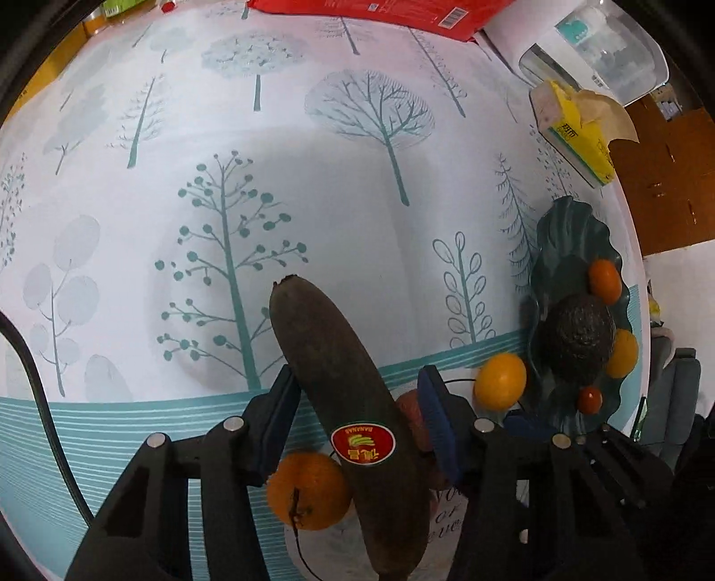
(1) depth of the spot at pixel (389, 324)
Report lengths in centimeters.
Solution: 14.2
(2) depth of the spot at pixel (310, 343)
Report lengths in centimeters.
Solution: 10.1
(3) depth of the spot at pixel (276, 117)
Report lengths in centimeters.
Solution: 13.5
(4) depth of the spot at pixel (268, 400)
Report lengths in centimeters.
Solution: 8.9
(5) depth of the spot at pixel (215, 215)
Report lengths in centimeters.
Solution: 12.1
